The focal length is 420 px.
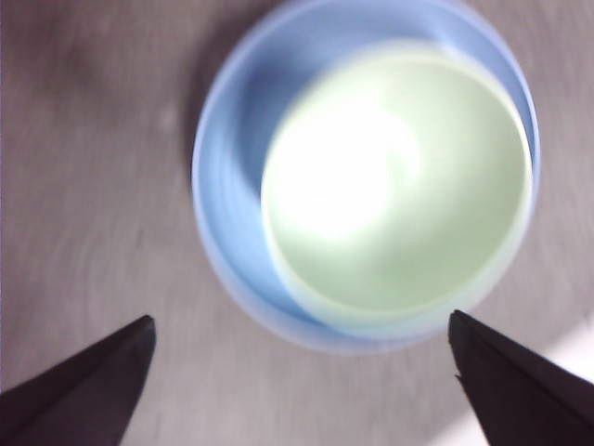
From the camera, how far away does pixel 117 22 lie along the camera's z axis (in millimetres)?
209

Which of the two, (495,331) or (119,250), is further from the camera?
(119,250)

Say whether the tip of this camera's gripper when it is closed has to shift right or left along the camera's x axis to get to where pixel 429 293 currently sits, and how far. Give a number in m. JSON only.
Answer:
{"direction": "right", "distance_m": 0.066}

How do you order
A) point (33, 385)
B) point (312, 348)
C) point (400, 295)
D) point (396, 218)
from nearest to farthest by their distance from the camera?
point (33, 385)
point (400, 295)
point (396, 218)
point (312, 348)

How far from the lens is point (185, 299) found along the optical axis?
0.814 ft

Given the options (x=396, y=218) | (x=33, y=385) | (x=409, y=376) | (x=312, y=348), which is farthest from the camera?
(x=409, y=376)

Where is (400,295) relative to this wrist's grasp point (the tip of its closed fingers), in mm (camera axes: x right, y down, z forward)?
(51, 9, 103)

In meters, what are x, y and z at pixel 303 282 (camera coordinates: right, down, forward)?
(0.000, 0.029, 0.203)

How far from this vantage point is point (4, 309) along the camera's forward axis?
0.742ft

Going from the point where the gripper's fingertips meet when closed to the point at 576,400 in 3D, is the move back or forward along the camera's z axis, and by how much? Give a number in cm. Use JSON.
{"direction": "back", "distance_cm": 4.8}

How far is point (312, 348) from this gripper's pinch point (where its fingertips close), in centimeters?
16.1

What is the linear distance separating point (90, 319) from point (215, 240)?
0.283 ft

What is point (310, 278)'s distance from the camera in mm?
209

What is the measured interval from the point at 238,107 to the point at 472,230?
0.144 meters

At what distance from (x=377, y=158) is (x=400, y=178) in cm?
1.9

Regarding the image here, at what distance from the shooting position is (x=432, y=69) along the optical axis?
195 mm

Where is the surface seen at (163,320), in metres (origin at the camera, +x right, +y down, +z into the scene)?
(-0.082, 0.057, 0.248)

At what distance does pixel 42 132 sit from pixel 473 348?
0.218 meters

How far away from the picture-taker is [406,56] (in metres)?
0.189

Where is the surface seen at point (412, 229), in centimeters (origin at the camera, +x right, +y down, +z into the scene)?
(6.5, 0.4, 25.2)

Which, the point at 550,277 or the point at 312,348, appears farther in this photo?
the point at 550,277

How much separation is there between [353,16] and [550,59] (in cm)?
14.3

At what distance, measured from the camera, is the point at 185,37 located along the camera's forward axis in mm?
217

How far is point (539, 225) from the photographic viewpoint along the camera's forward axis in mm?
298

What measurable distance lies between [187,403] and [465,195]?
0.209m

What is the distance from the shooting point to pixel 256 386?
272 millimetres
